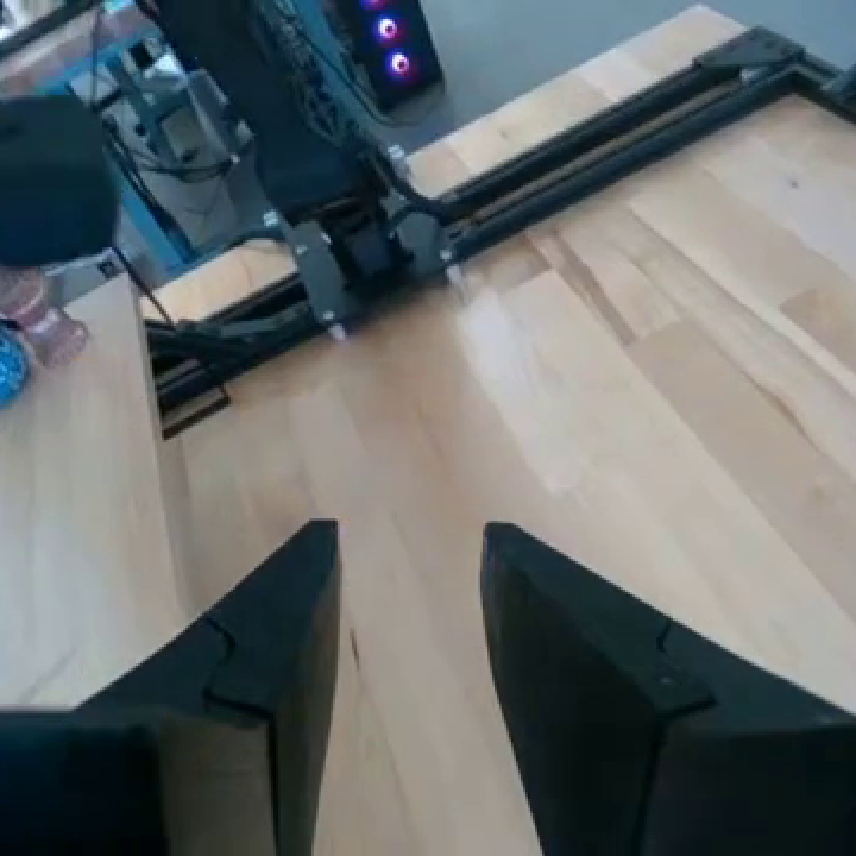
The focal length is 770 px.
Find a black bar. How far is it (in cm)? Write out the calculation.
Position in the image: (764, 91)
Edges: (453, 249), (790, 77)
Size in the image = sqrt((790 - 453)**2 + (249 - 77)**2) = 378 px
Physical size ~ 30.0 cm
Depth = focal length * physical size / size in the image = 770 * 30.0 / 378 = 61.1 cm
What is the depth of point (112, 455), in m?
0.425
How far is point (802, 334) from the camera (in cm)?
47.6
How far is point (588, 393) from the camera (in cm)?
51.2
